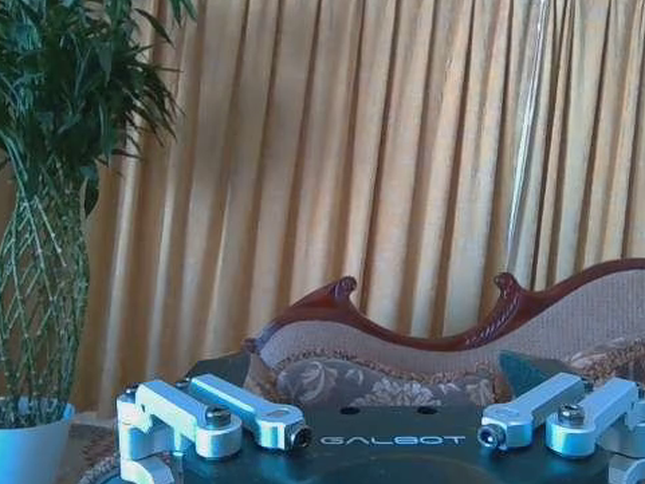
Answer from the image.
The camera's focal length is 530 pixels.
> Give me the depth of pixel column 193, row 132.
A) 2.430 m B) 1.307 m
A) 2.430 m
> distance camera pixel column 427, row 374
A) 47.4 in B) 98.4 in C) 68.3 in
C) 68.3 in
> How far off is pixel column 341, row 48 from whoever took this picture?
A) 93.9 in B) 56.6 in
A) 93.9 in
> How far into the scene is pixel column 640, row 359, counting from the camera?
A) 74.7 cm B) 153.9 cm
B) 153.9 cm
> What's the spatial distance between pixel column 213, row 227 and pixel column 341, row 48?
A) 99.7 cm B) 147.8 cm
A) 99.7 cm
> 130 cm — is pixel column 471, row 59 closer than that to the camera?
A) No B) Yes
A) No
